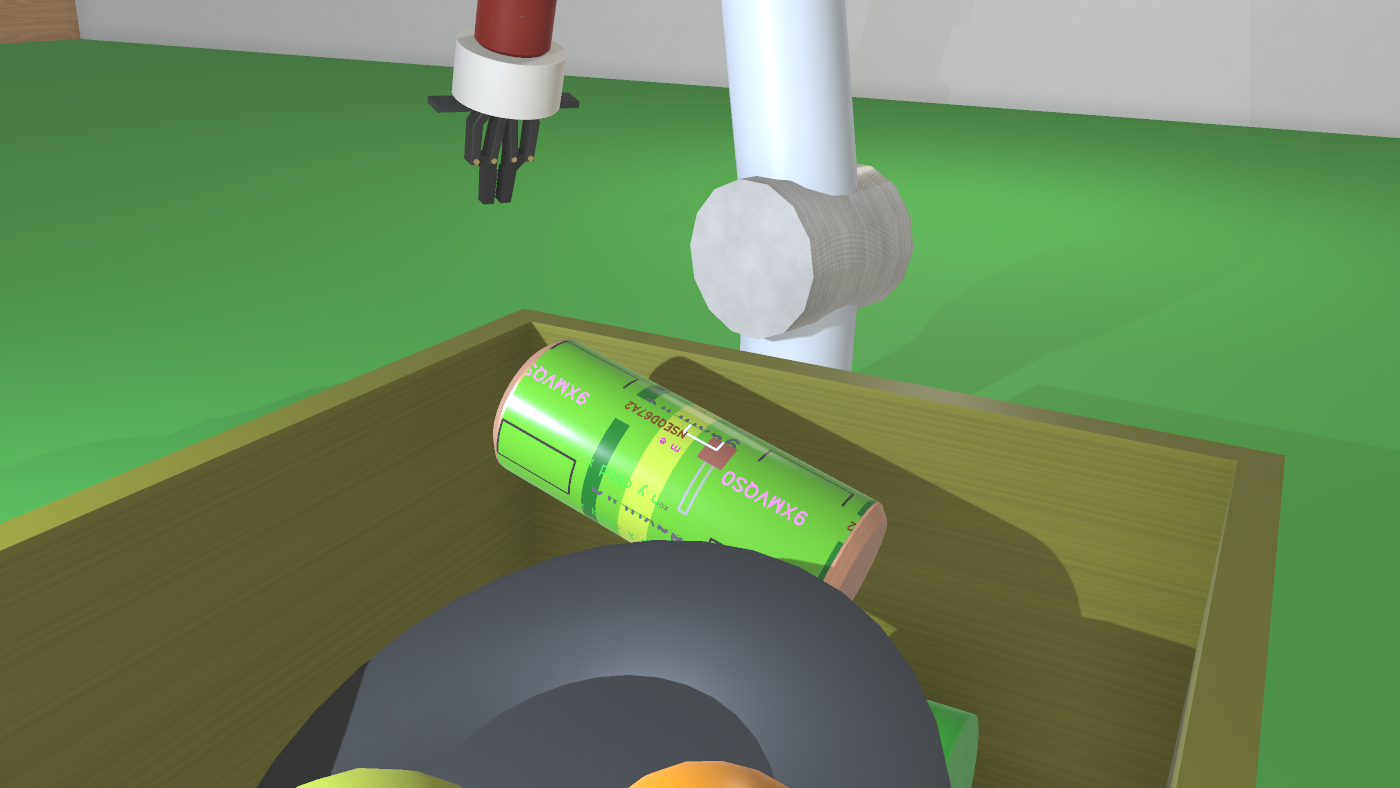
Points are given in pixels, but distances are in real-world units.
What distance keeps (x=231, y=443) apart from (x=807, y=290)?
1.287 feet

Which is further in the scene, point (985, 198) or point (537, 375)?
point (985, 198)

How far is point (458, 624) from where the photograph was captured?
351 millimetres

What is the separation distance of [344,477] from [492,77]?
1.716ft

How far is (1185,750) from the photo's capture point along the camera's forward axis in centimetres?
23.1

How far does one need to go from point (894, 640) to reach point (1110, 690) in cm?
8.0

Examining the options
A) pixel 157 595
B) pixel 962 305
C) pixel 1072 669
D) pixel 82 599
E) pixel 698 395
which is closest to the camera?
pixel 82 599

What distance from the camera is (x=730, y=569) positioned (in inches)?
13.13

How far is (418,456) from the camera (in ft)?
1.417

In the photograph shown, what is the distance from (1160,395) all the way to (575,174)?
104.7 centimetres

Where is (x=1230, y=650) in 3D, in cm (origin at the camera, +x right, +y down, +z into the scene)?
(12.2, 5.9, 26.5)

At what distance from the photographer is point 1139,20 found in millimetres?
2573

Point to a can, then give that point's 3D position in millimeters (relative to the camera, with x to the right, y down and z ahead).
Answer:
(675, 468), at (-8, 24, 376)

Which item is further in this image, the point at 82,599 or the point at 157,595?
the point at 157,595

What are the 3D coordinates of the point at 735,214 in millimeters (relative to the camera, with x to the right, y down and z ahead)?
(22, -110, 703)

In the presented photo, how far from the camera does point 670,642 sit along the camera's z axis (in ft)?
1.073

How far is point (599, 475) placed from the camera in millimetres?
384

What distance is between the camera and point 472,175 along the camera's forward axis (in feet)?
5.594
